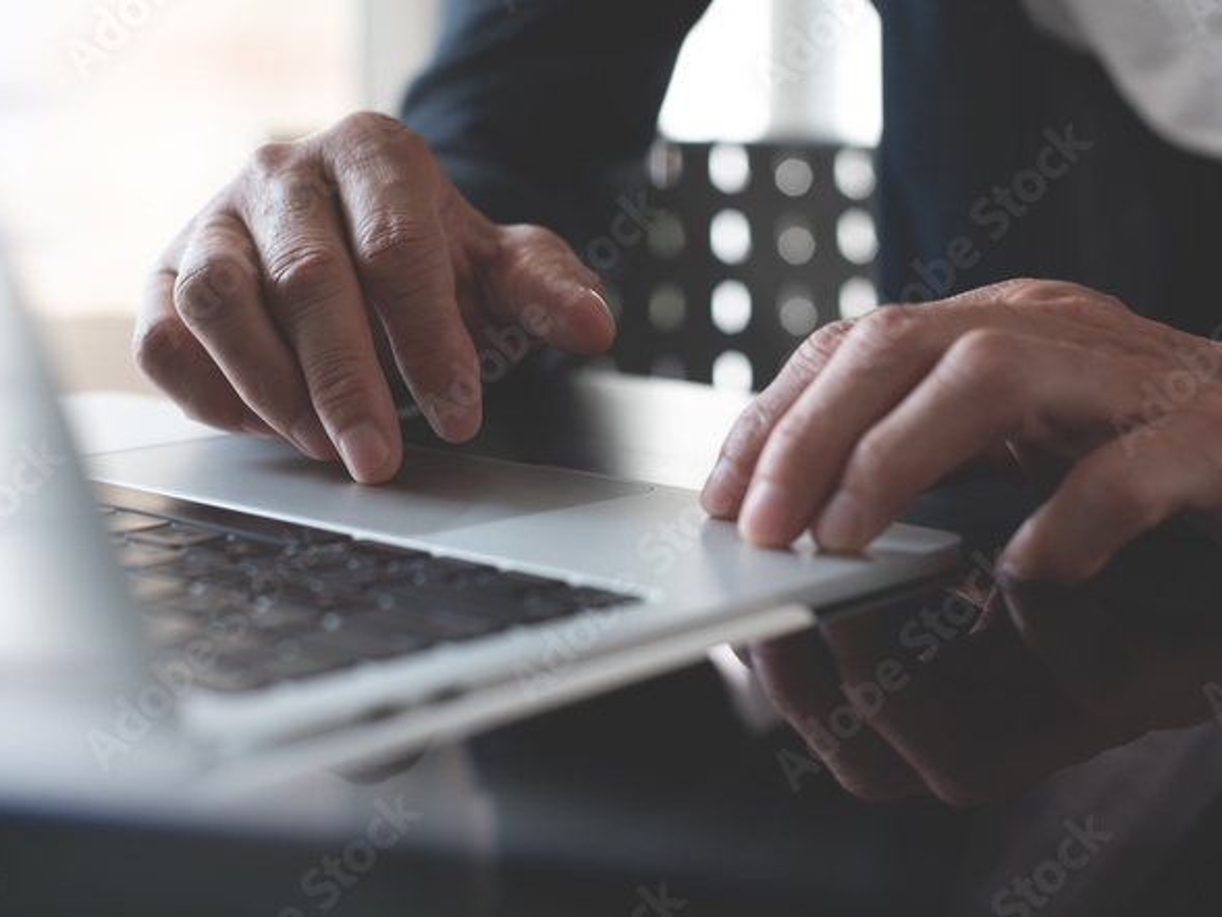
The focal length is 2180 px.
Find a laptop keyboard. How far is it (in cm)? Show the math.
Location: (314, 597)
Edges: (131, 585), (634, 601)
Apparent span = √((634 - 131)² + (601 - 585)²) = 503 px
True span ≈ 16.0 cm
Depth = focal length · true span / apparent span = 2180 · 16.0 / 503 = 69.3 cm
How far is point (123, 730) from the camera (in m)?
0.580
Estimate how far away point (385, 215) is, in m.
1.018
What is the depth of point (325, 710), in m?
0.596
